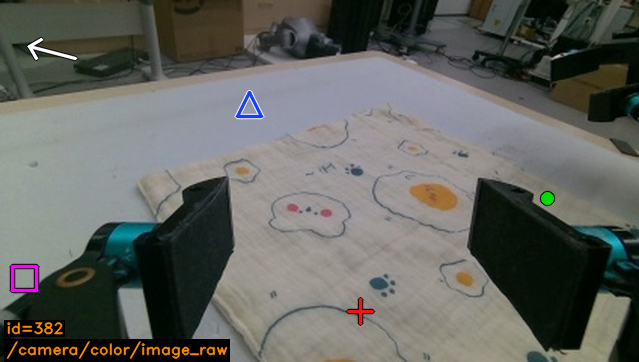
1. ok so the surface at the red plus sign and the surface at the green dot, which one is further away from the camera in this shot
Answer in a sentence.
For the surface at the red plus sign versus the surface at the green dot, the deeper object is the surface at the green dot.
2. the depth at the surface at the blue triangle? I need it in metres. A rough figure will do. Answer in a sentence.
From the viewpoint of this photo, the surface at the blue triangle is 0.36 m away.
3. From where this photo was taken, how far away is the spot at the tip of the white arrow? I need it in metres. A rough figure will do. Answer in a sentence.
The range from the camera to the spot at the tip of the white arrow is 1.96 m.
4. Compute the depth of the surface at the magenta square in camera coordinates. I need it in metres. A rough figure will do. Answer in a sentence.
The surface at the magenta square has a depth from the camera of 0.17 m.
